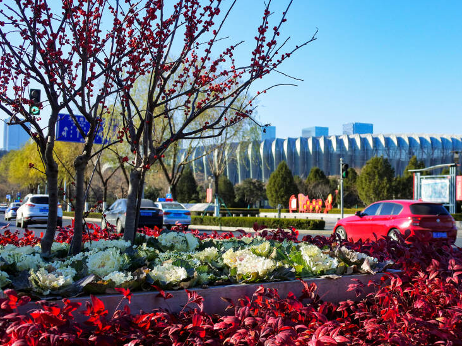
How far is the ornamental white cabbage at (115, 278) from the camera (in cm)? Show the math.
Edge pixels: (102, 279), (133, 277)
Actual size: about 20.3 cm
Apparent size = sqrt((133 - 102)^2 + (279 - 277)^2) = 31 px
Focal length: about 520 px
Distance = focal length * actual size / apparent size = 520 * 20.3 / 31 = 340.5 cm
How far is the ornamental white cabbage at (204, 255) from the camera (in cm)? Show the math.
Edge pixels: (194, 258), (217, 249)
Actual size: about 20.8 cm
Apparent size = sqrt((217 - 194)^2 + (258 - 249)^2) = 25 px
Distance = focal length * actual size / apparent size = 520 * 20.8 / 25 = 432.6 cm
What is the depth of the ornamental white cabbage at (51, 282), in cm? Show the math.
Edge pixels: (28, 280), (73, 281)
Actual size: about 28.4 cm
Apparent size = sqrt((73 - 28)^2 + (281 - 280)^2) = 45 px
Distance = focal length * actual size / apparent size = 520 * 28.4 / 45 = 328.2 cm
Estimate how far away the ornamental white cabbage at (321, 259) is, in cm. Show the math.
Edge pixels: (299, 244), (336, 268)
Actual size: about 36.6 cm
Apparent size = sqrt((336 - 299)^2 + (268 - 244)^2) = 44 px
Distance = focal length * actual size / apparent size = 520 * 36.6 / 44 = 432.5 cm
